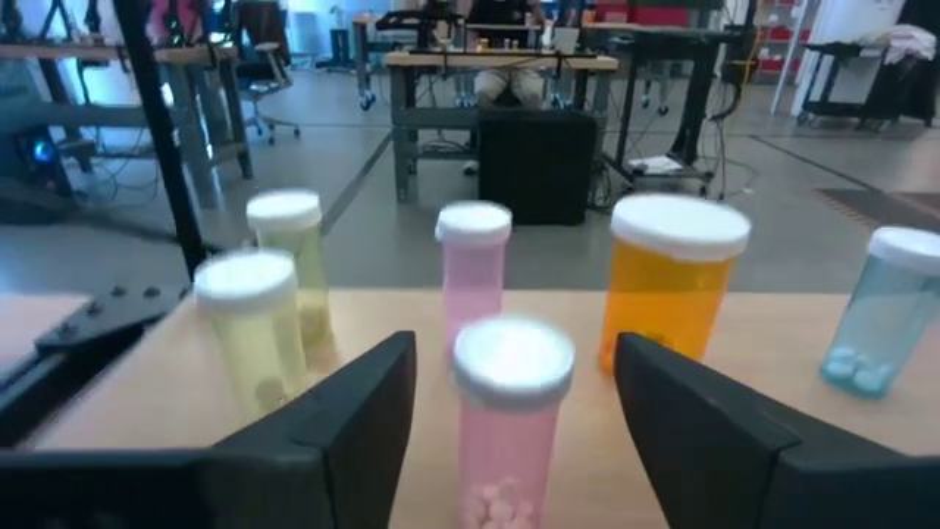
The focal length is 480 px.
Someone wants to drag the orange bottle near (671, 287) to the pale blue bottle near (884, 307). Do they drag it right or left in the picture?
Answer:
right
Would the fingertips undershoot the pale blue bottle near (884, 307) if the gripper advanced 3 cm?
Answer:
yes
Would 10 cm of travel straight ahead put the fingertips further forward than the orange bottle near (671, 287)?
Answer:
yes
